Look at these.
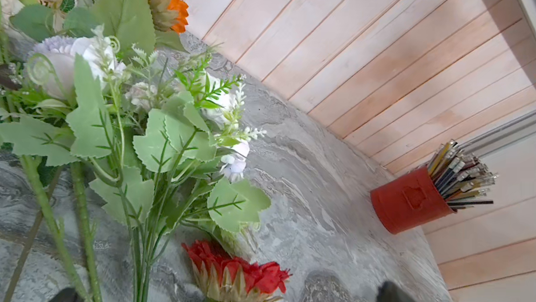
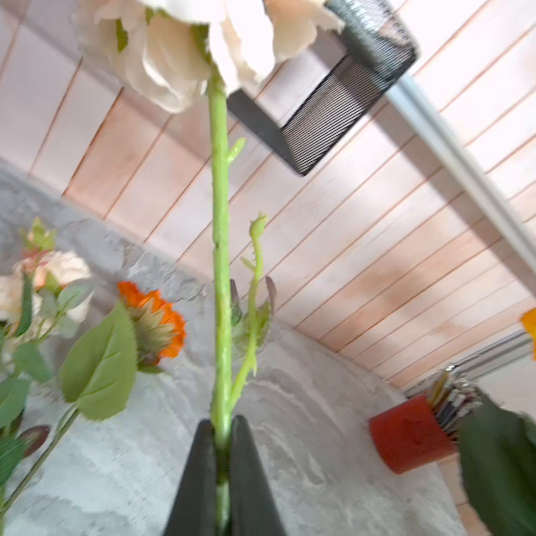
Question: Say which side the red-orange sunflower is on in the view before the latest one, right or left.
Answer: Left

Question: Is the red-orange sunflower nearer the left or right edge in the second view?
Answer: Left

